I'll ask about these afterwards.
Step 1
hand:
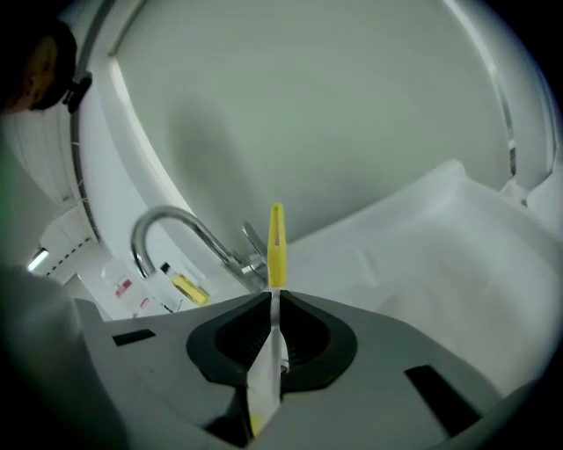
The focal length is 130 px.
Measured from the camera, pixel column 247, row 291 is 30.6 cm away.
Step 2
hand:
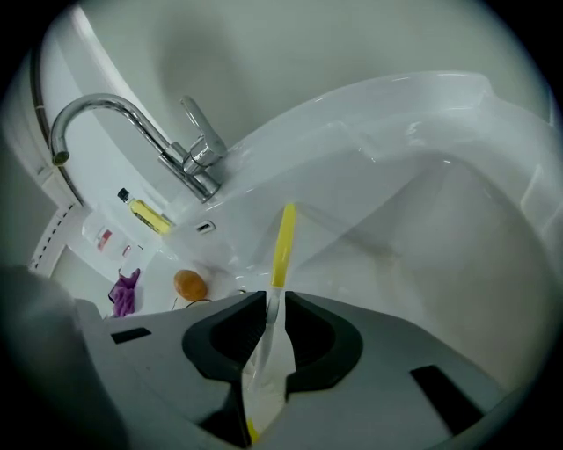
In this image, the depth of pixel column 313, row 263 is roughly 16.9 cm.
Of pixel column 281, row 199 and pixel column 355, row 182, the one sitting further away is pixel column 281, row 199.
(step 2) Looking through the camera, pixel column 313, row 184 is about 10.7 cm away.
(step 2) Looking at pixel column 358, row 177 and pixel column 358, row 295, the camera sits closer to pixel column 358, row 177.
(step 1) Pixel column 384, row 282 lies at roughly 15.4 cm from the camera.
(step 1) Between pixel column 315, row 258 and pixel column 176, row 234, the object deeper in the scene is pixel column 176, row 234.
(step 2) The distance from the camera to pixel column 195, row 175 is 17.9 cm.
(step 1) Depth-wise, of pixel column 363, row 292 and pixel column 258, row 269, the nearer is pixel column 363, row 292.
